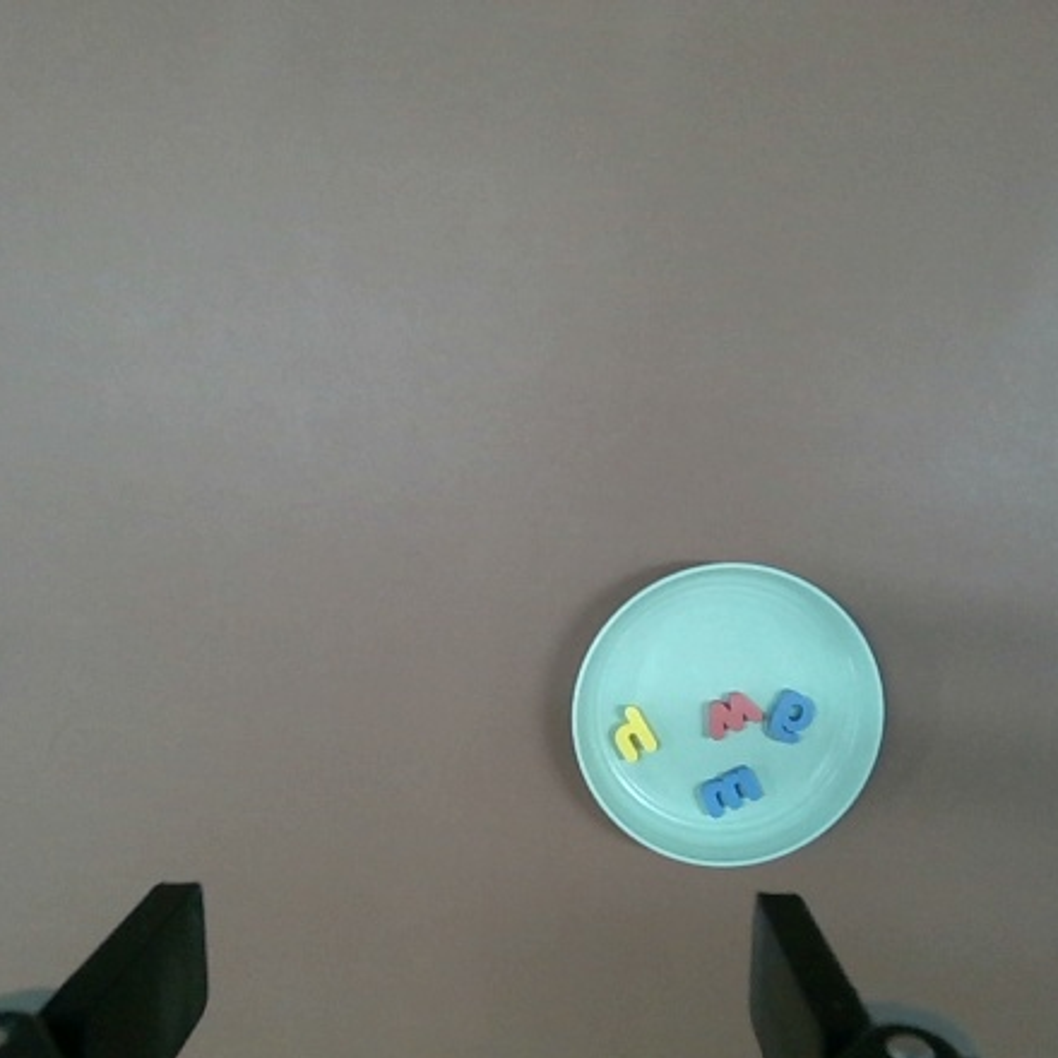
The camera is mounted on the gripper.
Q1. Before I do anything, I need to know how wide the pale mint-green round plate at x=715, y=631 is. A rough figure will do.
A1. My estimate is 20 cm.

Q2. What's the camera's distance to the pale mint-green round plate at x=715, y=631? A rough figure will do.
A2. 61 cm from the camera.

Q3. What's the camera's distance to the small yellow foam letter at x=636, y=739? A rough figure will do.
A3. It's about 62 cm away.

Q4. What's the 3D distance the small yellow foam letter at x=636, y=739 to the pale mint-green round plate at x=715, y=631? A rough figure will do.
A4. It comes to 9 cm.

